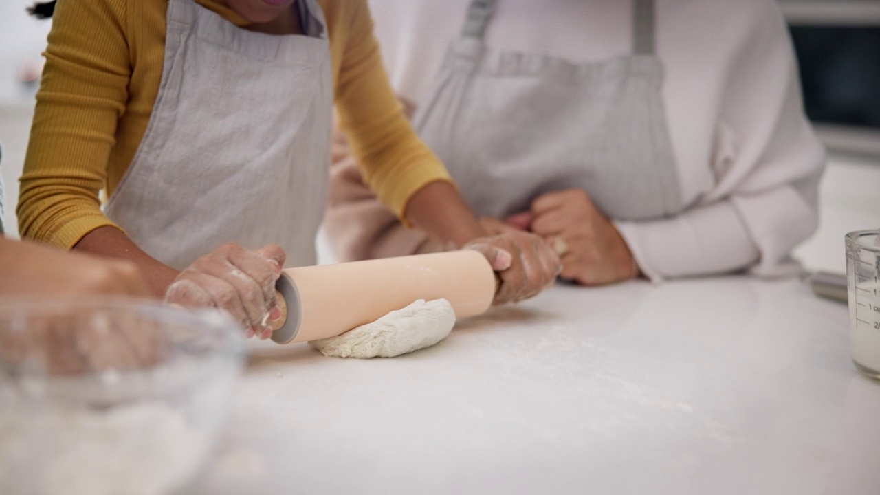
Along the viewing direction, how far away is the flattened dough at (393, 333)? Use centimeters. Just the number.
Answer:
103.7
